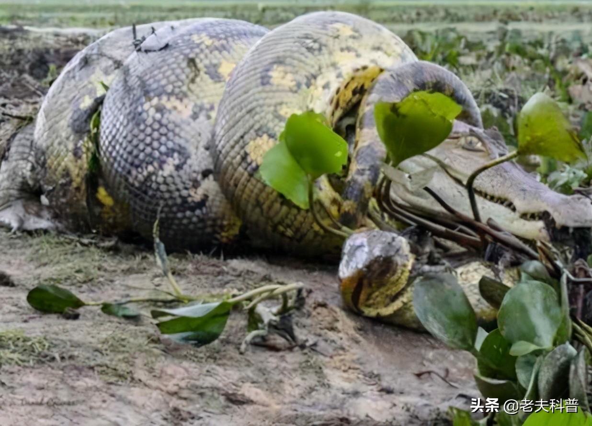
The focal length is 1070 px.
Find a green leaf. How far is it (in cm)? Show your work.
Location: (415, 123)
Edge pixels: (380, 138), (459, 105)
Span in pixels = sqrt((459 - 380)^2 + (138 - 105)^2) = 86 px
Actual span ≈ 9.0 cm
Depth = focal length * actual span / span in pixels = 1070 * 9.0 / 86 = 112.0 cm
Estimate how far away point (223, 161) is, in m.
1.585
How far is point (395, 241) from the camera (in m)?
1.353
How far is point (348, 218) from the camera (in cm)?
146.4
